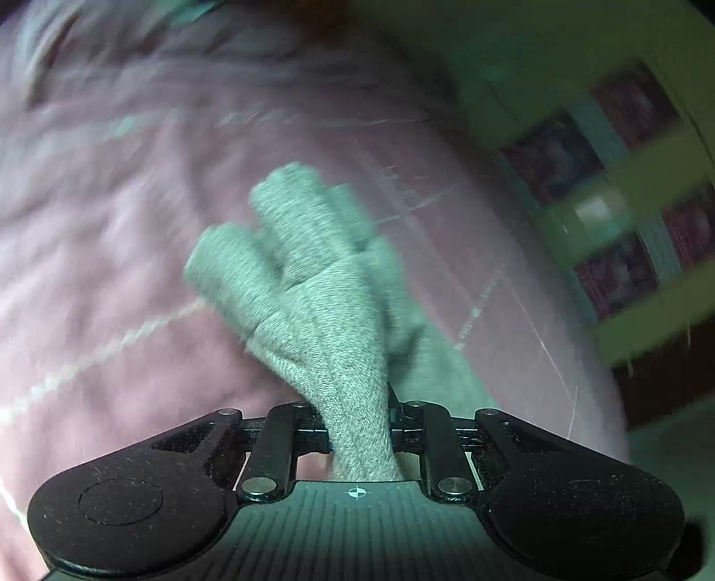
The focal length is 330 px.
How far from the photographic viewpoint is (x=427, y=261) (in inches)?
13.88

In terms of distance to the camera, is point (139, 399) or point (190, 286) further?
point (190, 286)

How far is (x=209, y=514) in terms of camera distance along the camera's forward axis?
0.047 meters

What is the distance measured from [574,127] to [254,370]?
6.072 feet

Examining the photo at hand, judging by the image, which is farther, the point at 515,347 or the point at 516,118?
the point at 516,118

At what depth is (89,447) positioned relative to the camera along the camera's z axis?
0.279ft

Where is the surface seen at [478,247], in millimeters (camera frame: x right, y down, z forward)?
(186, -85, 475)

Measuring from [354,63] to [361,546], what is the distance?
639 millimetres

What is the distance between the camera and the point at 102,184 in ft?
0.430

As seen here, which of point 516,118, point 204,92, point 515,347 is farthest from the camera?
point 516,118

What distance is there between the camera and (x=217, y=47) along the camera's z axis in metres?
0.263

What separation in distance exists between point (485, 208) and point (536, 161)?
48.35 inches

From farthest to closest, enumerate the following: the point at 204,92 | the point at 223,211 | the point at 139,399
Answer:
the point at 204,92 > the point at 223,211 > the point at 139,399

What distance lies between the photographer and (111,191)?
0.440 feet

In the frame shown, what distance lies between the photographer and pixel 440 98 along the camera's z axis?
3.096ft

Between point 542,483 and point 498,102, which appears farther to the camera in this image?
point 498,102

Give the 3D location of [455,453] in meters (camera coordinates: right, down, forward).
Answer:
(0.024, 0.036, 0.072)

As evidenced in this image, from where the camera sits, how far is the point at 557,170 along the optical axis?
55.33 inches

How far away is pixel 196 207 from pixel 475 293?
338 mm

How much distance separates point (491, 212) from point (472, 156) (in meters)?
0.341

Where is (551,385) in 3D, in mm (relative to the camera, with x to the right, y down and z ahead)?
(317, 133, 462)

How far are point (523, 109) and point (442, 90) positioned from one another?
2.445 feet

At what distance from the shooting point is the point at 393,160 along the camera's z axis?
1.376ft
